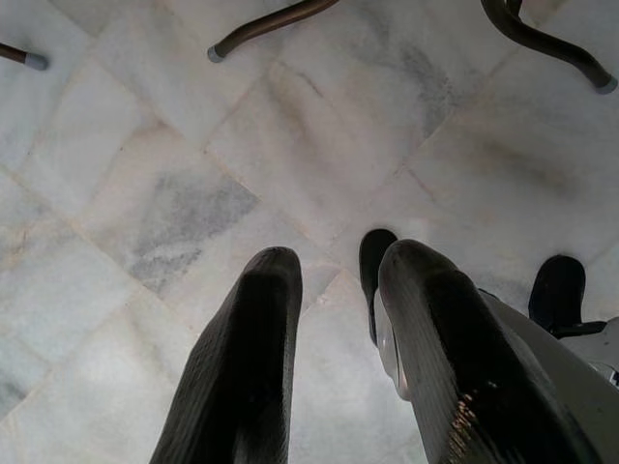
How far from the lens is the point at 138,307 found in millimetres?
700

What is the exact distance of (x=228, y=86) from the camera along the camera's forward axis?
0.674 m

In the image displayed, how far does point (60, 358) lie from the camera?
0.718 metres

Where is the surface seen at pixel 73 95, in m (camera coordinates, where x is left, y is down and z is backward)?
(0.426, -0.241, -0.703)

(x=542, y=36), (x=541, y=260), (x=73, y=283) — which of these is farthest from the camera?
(x=73, y=283)

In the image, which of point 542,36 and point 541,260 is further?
point 541,260

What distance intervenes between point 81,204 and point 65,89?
20.7 cm

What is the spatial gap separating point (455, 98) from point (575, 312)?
0.382 m

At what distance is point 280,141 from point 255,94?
3.59 inches

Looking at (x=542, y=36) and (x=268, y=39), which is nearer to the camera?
(x=542, y=36)

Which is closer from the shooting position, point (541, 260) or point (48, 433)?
point (541, 260)

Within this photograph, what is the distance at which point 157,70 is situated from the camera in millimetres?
686

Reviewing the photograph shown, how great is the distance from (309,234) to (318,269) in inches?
2.38

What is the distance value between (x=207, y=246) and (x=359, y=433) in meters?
0.408

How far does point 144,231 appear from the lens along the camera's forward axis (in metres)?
0.695

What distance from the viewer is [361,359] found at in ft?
2.168

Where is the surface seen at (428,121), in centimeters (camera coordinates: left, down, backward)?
(-18.9, -17.8, -64.6)

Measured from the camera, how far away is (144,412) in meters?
0.705

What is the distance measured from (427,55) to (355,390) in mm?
564

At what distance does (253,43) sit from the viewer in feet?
2.191

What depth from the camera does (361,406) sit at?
66.4 centimetres

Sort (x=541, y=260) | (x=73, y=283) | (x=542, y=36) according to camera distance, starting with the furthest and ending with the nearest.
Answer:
1. (x=73, y=283)
2. (x=541, y=260)
3. (x=542, y=36)

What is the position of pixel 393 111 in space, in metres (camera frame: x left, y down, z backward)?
(-0.131, -0.196, -0.651)
